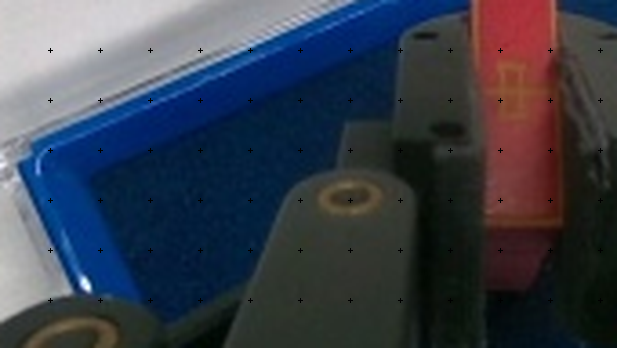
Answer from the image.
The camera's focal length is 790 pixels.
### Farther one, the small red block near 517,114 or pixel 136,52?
Pixel 136,52.

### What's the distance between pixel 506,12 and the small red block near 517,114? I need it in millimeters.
16 mm.

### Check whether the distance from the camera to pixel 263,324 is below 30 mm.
No.

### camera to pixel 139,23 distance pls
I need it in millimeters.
154 mm.

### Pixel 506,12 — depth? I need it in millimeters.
109 mm.

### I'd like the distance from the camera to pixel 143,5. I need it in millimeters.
155 mm.

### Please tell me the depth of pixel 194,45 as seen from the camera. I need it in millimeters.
152 mm.

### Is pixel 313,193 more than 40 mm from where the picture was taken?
Yes.

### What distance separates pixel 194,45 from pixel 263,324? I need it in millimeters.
95 mm.

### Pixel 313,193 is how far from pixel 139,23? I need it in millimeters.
84 mm.

